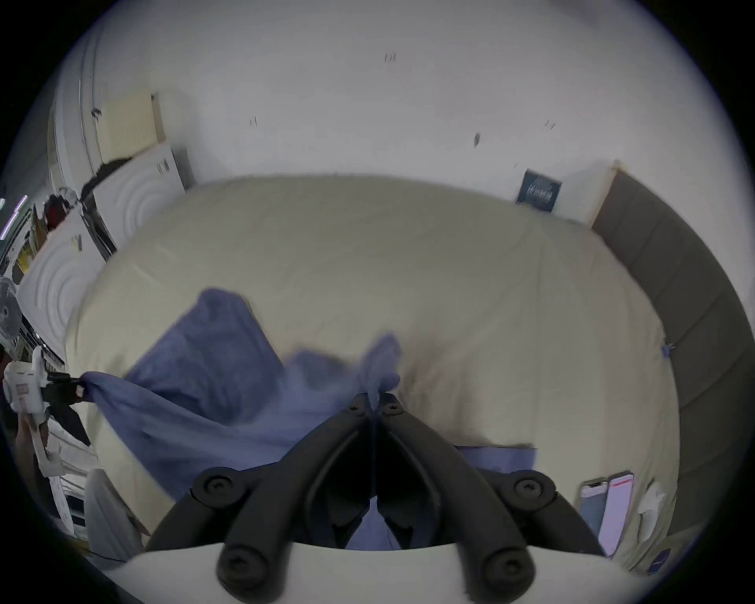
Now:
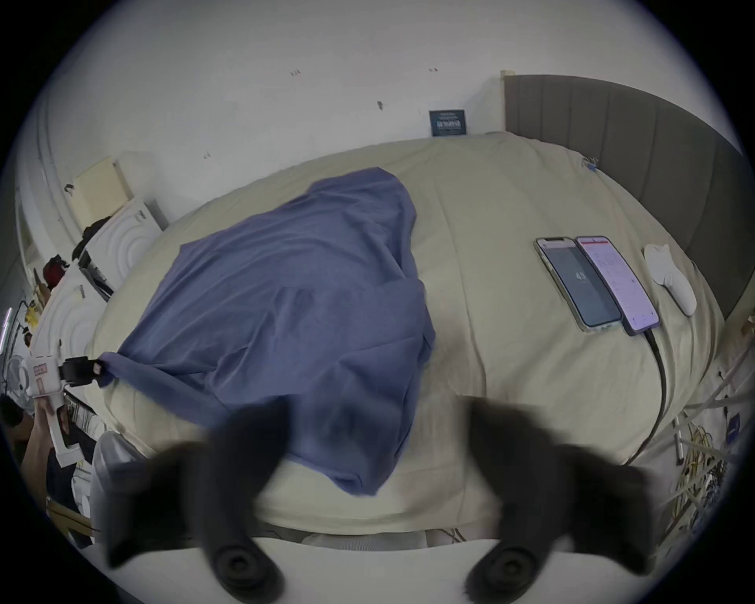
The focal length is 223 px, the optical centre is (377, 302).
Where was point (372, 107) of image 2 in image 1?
[466, 139]
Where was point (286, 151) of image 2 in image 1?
[346, 152]
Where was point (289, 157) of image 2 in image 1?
[348, 160]
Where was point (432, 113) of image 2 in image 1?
[528, 174]
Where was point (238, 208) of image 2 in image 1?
[266, 228]
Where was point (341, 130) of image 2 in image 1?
[420, 152]
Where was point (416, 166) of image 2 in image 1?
[516, 290]
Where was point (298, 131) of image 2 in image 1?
[369, 134]
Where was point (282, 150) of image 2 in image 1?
[343, 148]
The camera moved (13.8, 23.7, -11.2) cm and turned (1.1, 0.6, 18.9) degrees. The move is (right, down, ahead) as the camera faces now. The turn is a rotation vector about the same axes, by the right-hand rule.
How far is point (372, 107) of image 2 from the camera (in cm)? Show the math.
Same point in image 1: (466, 139)
Lens distortion: too large to triangulate
Depth ~ 78.1 cm
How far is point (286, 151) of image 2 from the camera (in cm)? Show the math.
Same point in image 1: (346, 152)
Lens distortion: too large to triangulate
Depth ~ 91.5 cm
